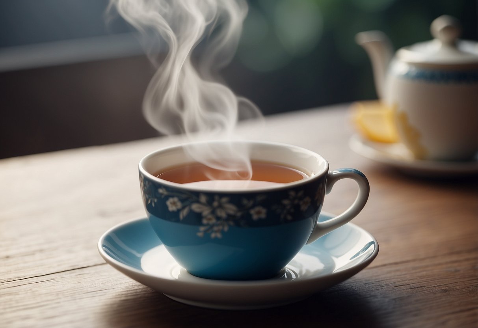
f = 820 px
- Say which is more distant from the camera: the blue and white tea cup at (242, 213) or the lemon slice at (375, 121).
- the lemon slice
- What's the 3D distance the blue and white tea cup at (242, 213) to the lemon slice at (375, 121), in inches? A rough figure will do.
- 14 inches
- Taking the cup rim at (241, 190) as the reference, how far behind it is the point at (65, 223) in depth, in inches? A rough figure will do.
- 6 inches
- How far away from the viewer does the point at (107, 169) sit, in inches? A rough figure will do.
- 26 inches
